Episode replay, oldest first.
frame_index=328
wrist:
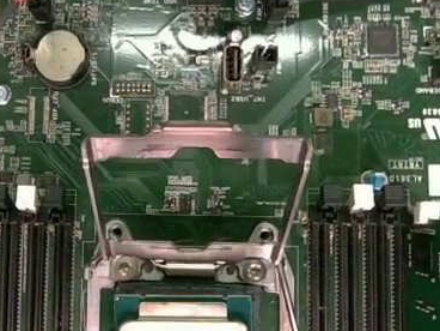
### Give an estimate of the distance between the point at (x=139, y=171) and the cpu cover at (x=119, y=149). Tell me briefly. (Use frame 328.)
1.1 centimeters or so.

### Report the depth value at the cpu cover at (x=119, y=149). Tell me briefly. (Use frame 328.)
The depth is 17.5 centimeters.

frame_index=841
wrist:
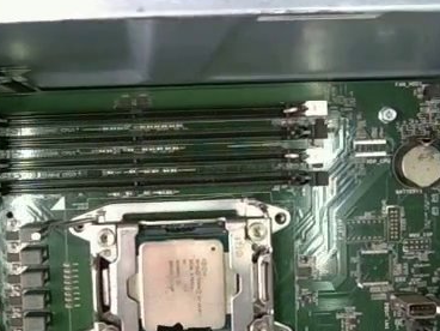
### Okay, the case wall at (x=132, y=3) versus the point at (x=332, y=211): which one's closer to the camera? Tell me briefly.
Pretty sure it's the case wall at (x=132, y=3).

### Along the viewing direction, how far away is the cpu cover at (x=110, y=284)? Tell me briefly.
Close to 21.0 centimeters.

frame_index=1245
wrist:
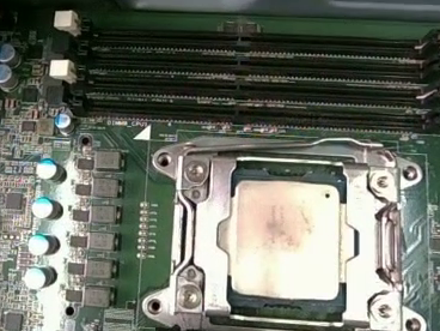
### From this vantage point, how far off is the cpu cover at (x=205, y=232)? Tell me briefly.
Roughly 17.6 centimeters.

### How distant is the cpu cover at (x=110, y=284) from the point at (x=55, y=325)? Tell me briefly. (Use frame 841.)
They're about 3.4 centimeters apart.

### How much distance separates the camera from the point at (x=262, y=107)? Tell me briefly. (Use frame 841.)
About 22.2 centimeters from the camera.

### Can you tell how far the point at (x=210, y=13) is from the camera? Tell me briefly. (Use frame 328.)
That's 18.5 centimeters.

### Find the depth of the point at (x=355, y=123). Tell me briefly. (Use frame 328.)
Roughly 18.5 centimeters.

